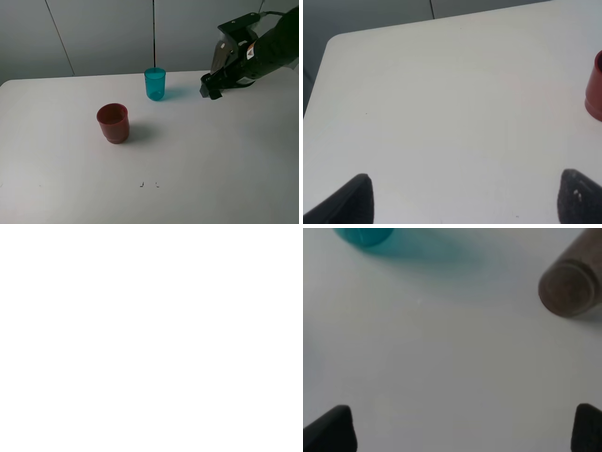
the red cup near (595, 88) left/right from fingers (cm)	right 21.8
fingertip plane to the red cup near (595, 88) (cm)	24.1
